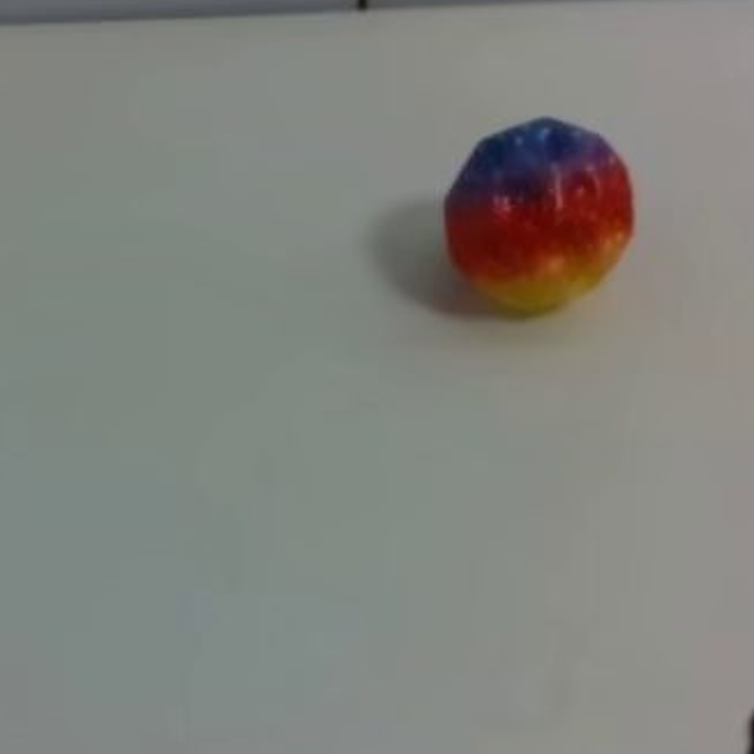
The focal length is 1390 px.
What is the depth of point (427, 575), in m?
0.480
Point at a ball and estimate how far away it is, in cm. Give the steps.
Position in the image: (543, 213)
Edges: (489, 300), (589, 132)
Apparent size = sqrt((589 - 489)**2 + (300 - 132)**2) = 196 px
Actual size ~ 7.4 cm
Distance = focal length * actual size / apparent size = 1390 * 7.4 / 196 = 52.5 cm
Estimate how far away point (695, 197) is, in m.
0.615
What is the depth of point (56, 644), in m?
0.465
